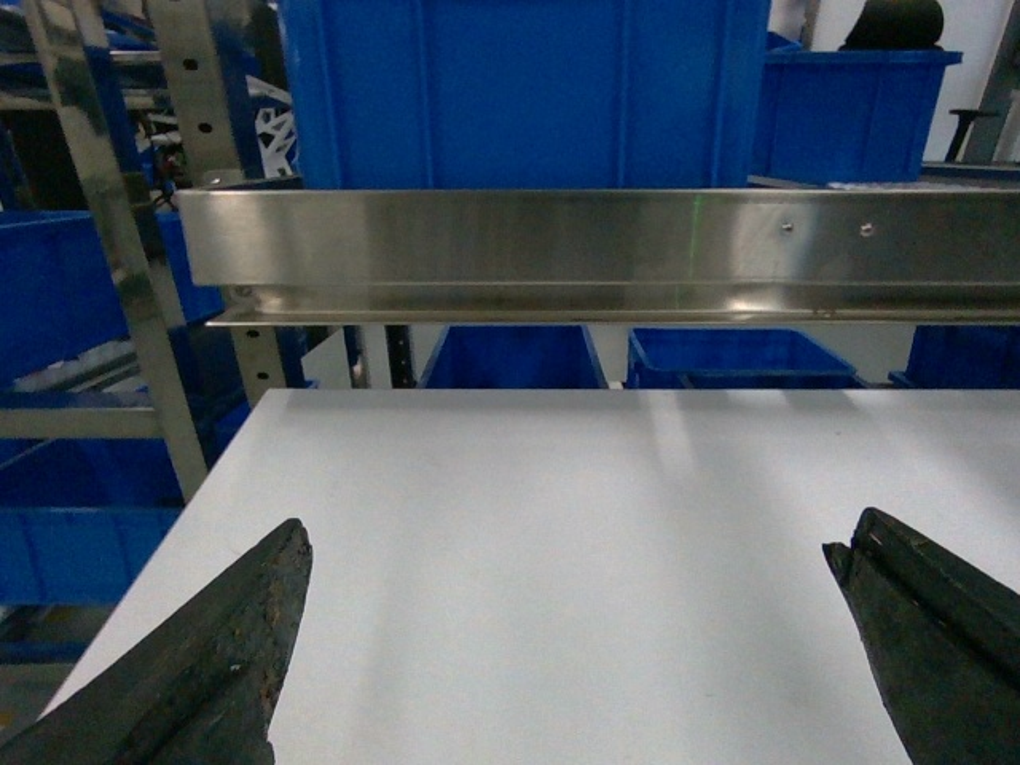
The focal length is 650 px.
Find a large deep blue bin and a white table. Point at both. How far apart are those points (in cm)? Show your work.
Large deep blue bin: at (510, 96), depth ≈ 44.2 cm
White table: at (558, 542), depth ≈ 41.0 cm
Difference across the image ≈ 30.1 cm
Depth difference = 44.2 - 41.0 = 3.2 cm
Straight-line distance = √(difference across the image² + depth difference²) = √(30.1² + 3.2²) = 30.3 cm
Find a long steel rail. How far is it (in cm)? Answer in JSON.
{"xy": [606, 252], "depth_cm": 46.9}
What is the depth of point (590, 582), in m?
0.380
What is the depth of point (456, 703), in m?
0.312
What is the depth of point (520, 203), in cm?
45.4
